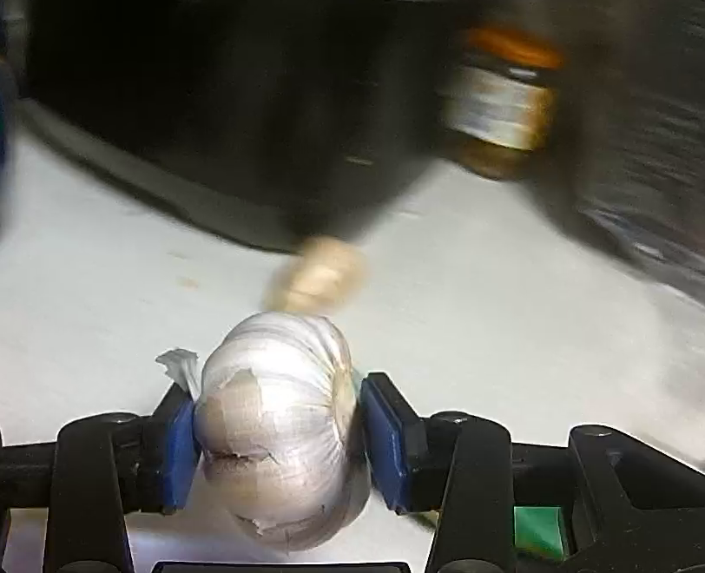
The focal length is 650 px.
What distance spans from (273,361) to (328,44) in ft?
0.721

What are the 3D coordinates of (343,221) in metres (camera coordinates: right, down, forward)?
(-0.005, -0.037, 0.374)

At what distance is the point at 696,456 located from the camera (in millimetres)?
319

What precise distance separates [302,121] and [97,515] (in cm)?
27.5

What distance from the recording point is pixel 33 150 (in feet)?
1.408

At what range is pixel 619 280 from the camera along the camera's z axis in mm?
445

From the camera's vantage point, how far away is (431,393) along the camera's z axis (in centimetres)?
32.6

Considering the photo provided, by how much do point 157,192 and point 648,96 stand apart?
322 millimetres

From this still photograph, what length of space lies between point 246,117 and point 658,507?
11.44 inches

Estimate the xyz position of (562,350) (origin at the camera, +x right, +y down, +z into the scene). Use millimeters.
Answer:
(125, 39, 372)

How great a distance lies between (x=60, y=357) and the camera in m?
0.291

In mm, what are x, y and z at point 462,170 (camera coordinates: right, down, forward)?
(93, -96, 534)

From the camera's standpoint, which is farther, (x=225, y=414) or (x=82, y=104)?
(x=82, y=104)

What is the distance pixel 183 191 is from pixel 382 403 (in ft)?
0.884

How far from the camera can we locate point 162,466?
0.320 feet

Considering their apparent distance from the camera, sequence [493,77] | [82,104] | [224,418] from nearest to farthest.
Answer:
[224,418] < [82,104] < [493,77]

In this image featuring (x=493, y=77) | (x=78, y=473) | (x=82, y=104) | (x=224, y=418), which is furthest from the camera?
(x=493, y=77)

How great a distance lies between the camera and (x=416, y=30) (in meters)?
0.318

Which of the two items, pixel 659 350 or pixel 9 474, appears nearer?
pixel 9 474

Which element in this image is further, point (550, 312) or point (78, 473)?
point (550, 312)

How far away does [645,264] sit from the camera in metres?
0.440

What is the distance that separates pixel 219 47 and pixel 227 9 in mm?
21

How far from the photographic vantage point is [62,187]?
400 millimetres
